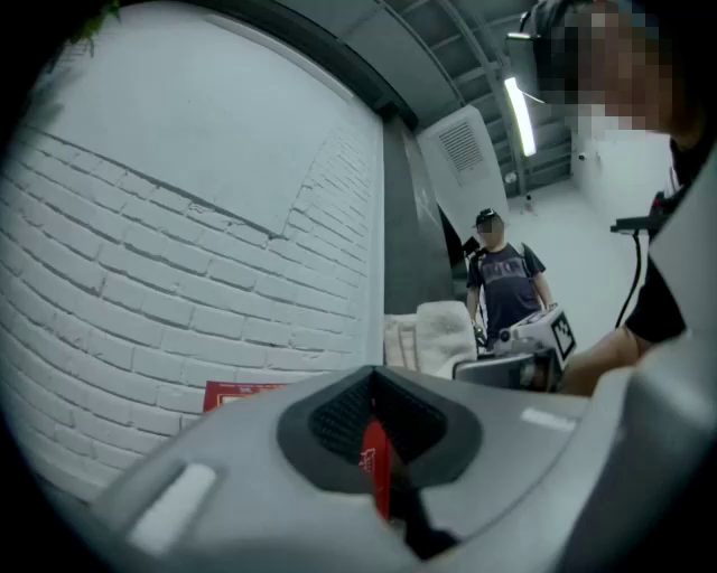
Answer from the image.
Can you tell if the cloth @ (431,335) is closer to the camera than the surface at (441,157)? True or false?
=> True.
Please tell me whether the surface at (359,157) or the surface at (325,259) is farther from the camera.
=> The surface at (359,157).
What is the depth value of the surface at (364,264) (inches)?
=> 28.8 inches.
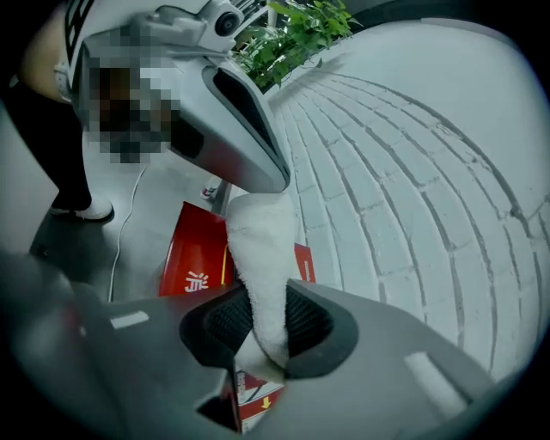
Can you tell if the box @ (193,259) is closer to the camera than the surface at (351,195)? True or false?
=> True.
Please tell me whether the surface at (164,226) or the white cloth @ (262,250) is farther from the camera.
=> The surface at (164,226).
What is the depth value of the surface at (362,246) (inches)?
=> 8.1 inches.
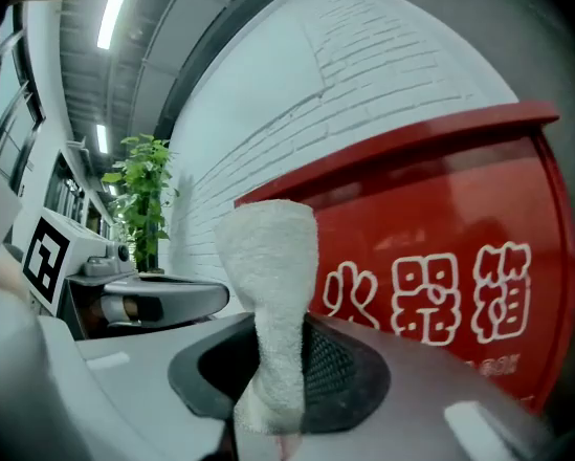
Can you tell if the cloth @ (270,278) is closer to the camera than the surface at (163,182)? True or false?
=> True.
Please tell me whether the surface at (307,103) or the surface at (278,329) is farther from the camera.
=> The surface at (307,103).
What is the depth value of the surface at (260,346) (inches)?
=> 3.1 inches.
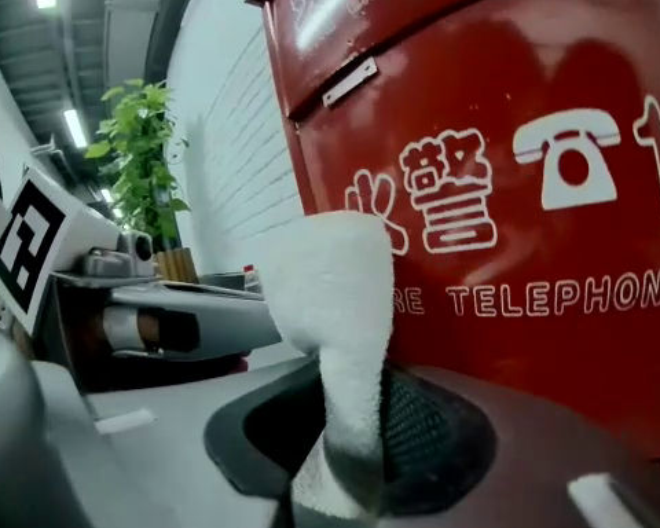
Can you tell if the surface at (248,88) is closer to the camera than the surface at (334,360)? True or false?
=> False.
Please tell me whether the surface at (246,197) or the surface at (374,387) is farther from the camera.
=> The surface at (246,197).
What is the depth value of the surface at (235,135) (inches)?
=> 28.0 inches.
